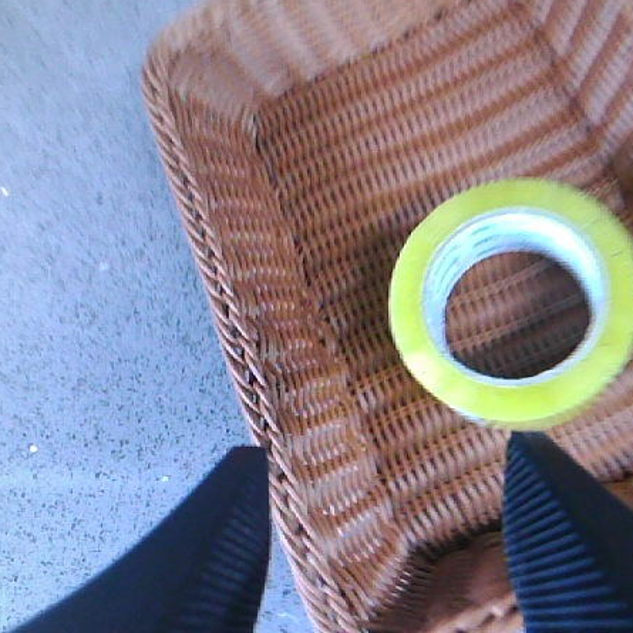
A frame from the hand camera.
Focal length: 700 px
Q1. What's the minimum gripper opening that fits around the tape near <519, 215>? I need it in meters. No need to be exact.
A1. 0.11 meters

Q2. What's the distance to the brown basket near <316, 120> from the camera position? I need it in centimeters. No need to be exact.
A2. 40 centimeters

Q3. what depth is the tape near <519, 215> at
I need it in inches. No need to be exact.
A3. 12 inches

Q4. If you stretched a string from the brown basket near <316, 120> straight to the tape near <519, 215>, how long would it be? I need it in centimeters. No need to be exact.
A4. 15 centimeters

